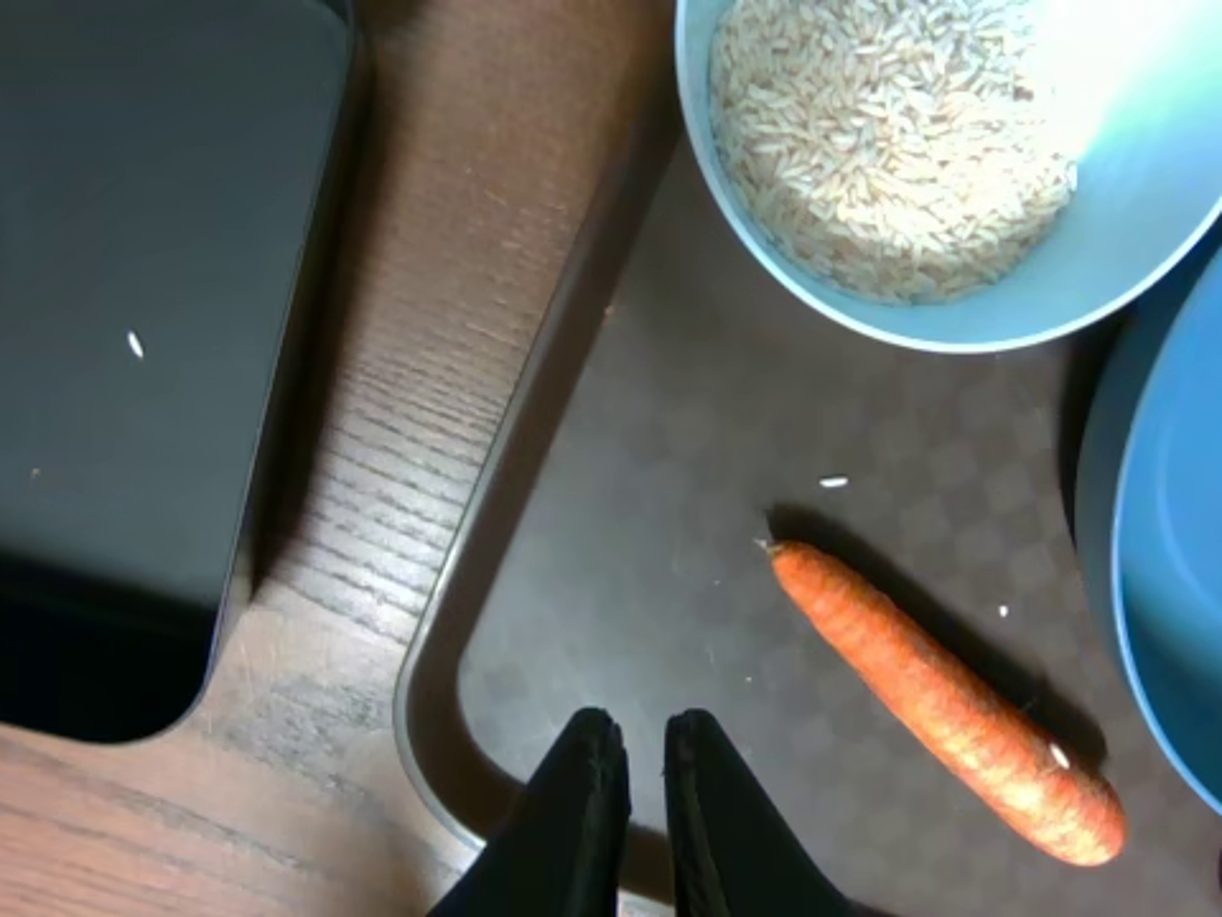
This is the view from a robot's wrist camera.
Not the length, the width: how wide is the carrot near (1055, 803) in meters? Just the number.
0.022

How long does the carrot near (1055, 803) measure from end to end in meters? Just the number.
0.124

How far does the carrot near (1055, 803) sit from the brown serving tray near (706, 398) in meters? Just the number.
0.142

